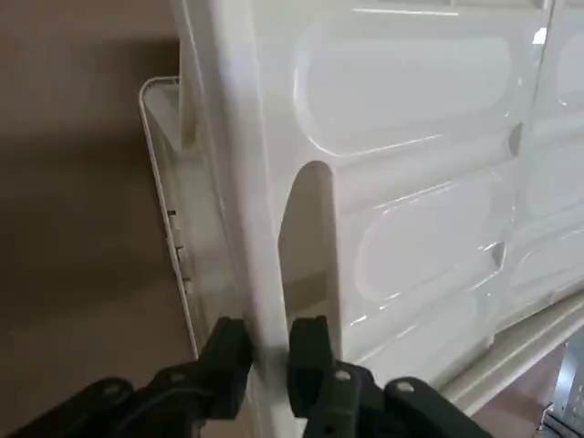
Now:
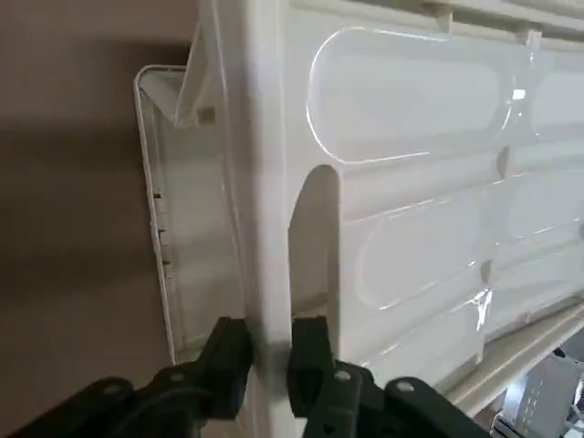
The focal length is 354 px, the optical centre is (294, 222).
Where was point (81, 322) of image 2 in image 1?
[108, 339]
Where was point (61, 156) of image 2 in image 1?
[75, 181]
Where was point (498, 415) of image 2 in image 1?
[548, 409]
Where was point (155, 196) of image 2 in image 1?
[170, 213]
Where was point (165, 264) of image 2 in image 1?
[185, 280]
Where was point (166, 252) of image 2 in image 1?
[185, 268]
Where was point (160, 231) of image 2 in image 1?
[177, 248]
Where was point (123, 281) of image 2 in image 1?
[145, 297]
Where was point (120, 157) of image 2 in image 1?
[132, 177]
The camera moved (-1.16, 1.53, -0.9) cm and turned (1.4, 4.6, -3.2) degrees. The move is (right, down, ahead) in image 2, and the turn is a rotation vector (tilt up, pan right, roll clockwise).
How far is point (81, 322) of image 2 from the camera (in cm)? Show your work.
Same point in image 1: (108, 339)
Lens distortion: small
With the camera's turn undone = (108, 339) rotated by (-1.4, -4.6, 3.2) degrees = (61, 343)
Disparity in y = 343 − 322 = 21 px
Pixels from centre = 343 − 222 = 121 px
Depth = (focal length × move down − pixels from centre × move ahead) ÷ disparity = (354 × 1.53 − 121 × (-0.9)) ÷ 21 = (541.62 − (-108.9)) ÷ 21 = 650.52 ÷ 21 = 31.0 cm
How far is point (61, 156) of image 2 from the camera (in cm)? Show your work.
Same point in image 1: (75, 181)
Lens distortion: small
With the camera's turn undone = (75, 181) rotated by (-1.4, -4.6, 3.2) degrees = (37, 174)
Disparity in x = 37 − 61 = -24 px
Pixels from centre = 37 − 294 = -257 px
Depth = (focal length × move right − pixels from centre × move ahead) ÷ disparity = (354 × (-1.16) − (-257) × (-0.9)) ÷ (-24) = (-410.64 − 231.3) ÷ (-24) = -641.94 ÷ (-24) = 26.7 cm
